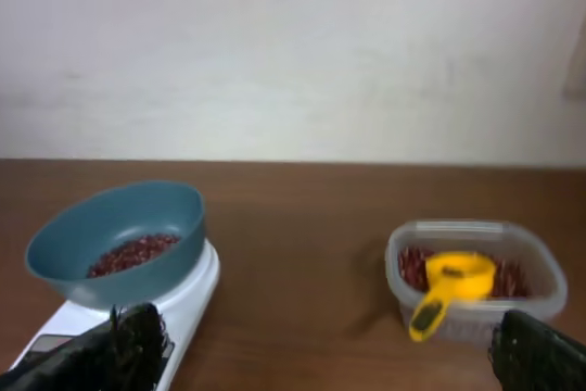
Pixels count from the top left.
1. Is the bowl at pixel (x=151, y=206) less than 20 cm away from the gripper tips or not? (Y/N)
N
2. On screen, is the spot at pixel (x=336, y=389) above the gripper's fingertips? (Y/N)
N.
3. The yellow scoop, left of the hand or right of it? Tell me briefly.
The answer is right.
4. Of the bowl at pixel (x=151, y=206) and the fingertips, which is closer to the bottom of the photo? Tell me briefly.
The fingertips are closer to the bottom edge than the bowl at pixel (x=151, y=206).
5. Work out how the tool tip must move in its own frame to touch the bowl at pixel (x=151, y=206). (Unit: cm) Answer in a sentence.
Move the gripper 23.0 cm to the left, 12.6 cm down and 32.2 cm forward.
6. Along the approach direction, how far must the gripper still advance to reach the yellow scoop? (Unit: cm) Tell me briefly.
18.8 cm from the fingertips.
